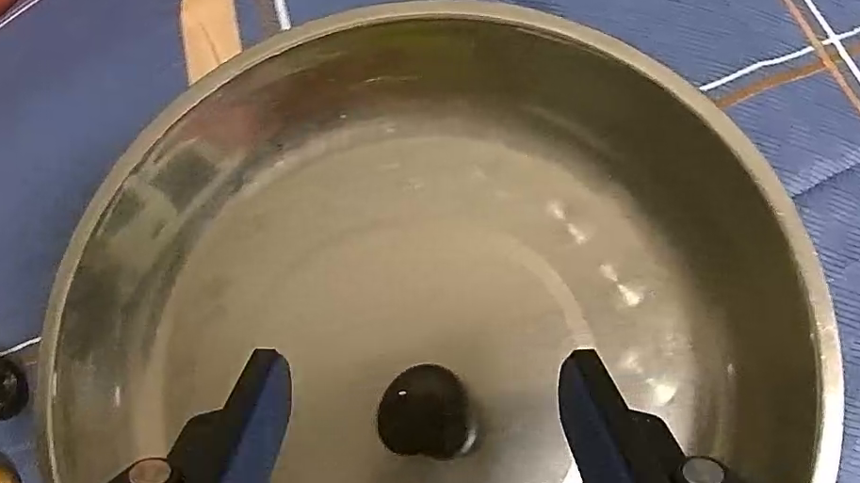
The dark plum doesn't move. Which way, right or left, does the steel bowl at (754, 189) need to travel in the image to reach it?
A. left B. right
A

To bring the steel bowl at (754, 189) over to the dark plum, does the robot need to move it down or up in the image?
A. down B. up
A

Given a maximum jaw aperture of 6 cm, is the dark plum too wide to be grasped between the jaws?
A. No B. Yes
A

